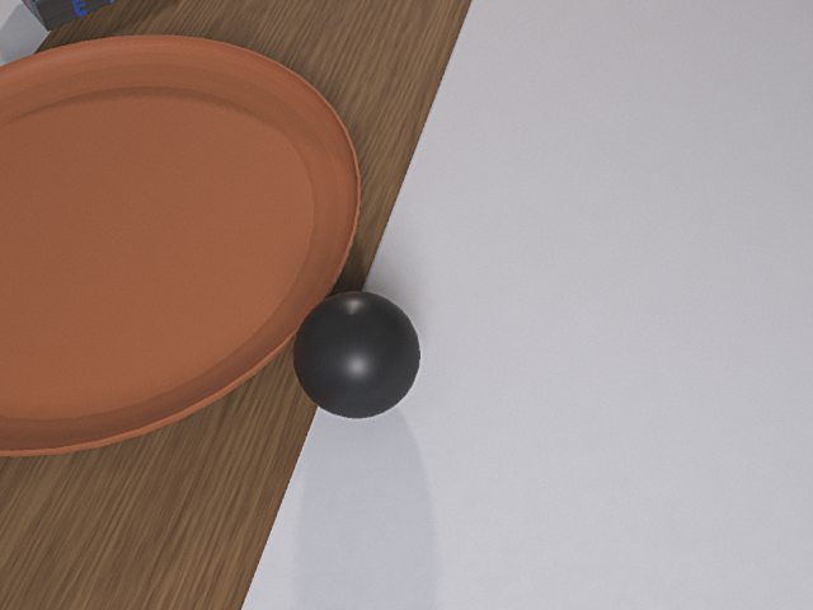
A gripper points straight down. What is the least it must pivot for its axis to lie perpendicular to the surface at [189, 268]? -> About 0 deg
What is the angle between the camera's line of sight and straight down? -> About 37 deg
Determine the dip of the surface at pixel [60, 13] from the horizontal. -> About 90 deg
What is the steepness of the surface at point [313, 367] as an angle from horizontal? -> About 56 deg
